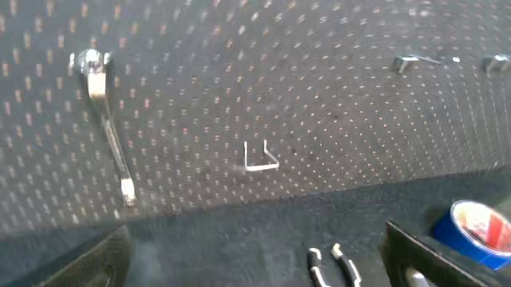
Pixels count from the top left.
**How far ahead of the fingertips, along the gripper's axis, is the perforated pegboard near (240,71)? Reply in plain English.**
In the pointing direction, the distance still to close between the jaws and the perforated pegboard near (240,71) is 22.7 centimetres.

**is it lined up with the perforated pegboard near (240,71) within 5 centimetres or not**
Yes

